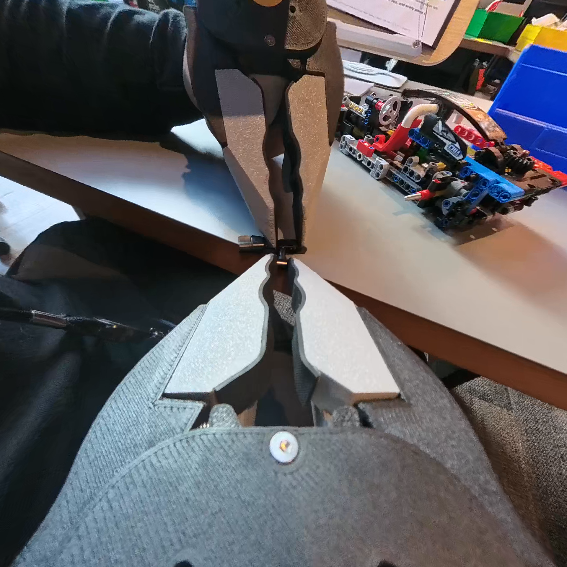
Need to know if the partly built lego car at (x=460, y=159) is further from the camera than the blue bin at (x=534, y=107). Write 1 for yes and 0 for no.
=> 0
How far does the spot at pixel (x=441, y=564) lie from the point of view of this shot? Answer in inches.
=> Maybe 1.4 inches.
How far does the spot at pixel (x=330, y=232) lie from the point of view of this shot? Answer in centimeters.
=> Around 18.4 centimeters.
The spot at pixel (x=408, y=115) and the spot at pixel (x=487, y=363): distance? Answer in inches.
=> About 8.0 inches apart.
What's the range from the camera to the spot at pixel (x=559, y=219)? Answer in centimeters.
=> Estimated at 24.4 centimeters.
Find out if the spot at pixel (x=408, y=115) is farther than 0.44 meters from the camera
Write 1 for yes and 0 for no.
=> 0
